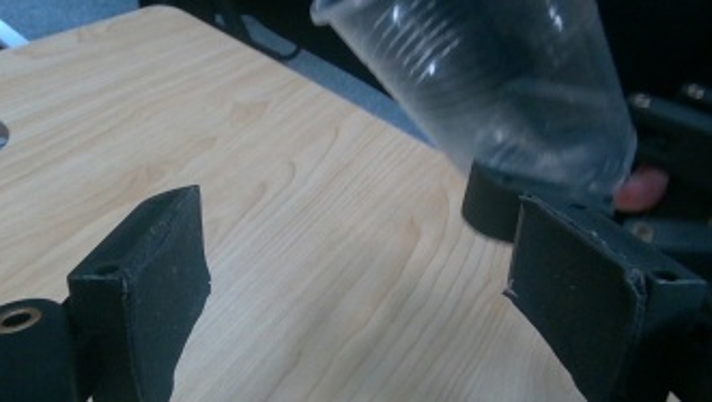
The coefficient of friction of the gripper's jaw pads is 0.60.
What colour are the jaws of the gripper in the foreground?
The jaws of the gripper are black.
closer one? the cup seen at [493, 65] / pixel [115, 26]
The cup seen at [493, 65].
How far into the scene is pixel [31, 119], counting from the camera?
Roughly 30.9 cm.
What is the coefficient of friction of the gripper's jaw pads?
The coefficient of friction of the gripper's jaw pads is 0.60.
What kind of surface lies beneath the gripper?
A wood-grain tabletop.
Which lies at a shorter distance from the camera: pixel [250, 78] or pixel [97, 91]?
Pixel [97, 91].
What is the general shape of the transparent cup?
The cup is round and tapers towards its base.
